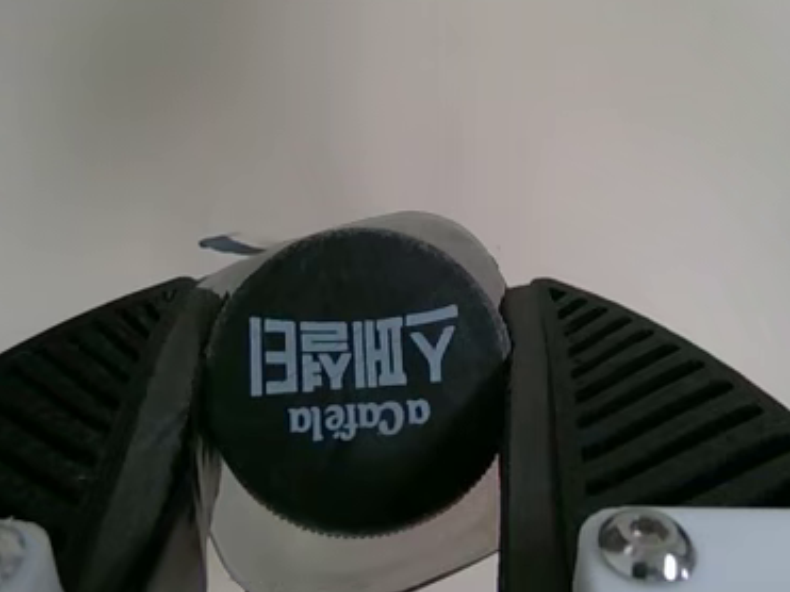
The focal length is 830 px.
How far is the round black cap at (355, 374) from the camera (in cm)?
10.6
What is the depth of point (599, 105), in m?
0.353
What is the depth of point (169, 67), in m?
0.350
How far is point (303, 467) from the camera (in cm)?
10.2
